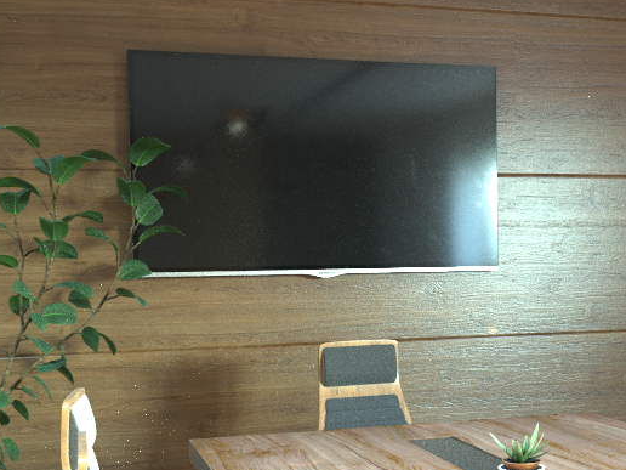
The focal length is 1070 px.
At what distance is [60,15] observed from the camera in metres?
5.67

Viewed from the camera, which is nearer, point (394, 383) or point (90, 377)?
point (394, 383)

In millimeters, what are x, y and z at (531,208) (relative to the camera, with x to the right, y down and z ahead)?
(1281, -159, 6227)

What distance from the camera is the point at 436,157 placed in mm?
6031

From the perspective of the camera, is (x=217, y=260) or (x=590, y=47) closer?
(x=217, y=260)

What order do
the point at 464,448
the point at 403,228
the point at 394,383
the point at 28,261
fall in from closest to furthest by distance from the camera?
the point at 464,448 → the point at 394,383 → the point at 28,261 → the point at 403,228

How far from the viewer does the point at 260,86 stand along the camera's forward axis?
19.1ft

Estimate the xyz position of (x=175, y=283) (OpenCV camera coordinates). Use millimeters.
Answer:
(-718, 259, 5762)

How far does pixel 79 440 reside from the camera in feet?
7.96

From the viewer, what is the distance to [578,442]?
13.0ft

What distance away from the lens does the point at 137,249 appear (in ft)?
18.5

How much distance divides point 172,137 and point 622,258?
2739 mm

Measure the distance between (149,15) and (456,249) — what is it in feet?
6.76

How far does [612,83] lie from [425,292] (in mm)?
1716

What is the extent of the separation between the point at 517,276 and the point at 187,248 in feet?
6.27

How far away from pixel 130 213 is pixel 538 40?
2.53 meters

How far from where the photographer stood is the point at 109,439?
18.6ft

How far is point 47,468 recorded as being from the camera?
18.4 feet

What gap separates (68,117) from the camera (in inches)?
223

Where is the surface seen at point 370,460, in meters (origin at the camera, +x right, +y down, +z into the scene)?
(0.20, 0.80, 3.75)

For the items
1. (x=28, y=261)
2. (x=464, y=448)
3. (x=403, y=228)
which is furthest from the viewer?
(x=403, y=228)

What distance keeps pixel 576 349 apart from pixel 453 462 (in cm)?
280
